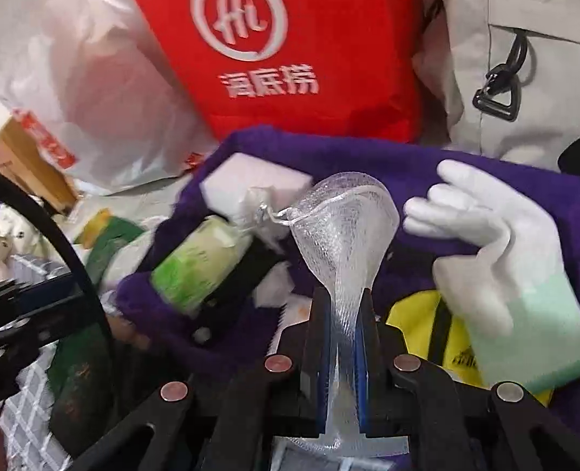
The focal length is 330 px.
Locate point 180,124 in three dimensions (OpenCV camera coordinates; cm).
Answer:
(-13.1, -12.6, 35.9)

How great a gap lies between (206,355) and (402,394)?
0.16 metres

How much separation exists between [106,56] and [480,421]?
0.40m

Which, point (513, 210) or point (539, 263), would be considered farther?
point (513, 210)

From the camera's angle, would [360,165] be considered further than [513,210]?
Yes

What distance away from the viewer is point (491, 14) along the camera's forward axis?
6.05 inches

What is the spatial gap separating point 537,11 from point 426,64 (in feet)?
0.35

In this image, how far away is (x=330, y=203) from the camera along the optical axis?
0.12 meters

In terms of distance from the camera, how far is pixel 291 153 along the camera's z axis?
0.29 m

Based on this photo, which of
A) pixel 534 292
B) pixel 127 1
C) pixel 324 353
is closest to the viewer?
pixel 324 353

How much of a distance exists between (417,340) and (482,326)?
3.7 centimetres

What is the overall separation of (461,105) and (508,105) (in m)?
0.04

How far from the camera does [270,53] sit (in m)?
0.23

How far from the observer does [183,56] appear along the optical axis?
27.3 cm

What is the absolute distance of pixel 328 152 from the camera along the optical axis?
27.3cm

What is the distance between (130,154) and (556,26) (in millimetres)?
410

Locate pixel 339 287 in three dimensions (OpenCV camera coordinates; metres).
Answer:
(0.017, 0.019, 0.117)

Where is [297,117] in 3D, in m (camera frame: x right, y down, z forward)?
(0.005, -0.104, 0.280)

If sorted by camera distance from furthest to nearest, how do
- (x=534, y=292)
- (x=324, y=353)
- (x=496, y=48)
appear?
(x=496, y=48) > (x=534, y=292) > (x=324, y=353)

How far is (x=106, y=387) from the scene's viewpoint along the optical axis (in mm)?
182

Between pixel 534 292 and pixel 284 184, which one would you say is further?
pixel 284 184

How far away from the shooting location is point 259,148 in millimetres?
307

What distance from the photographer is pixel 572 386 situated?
0.11 metres
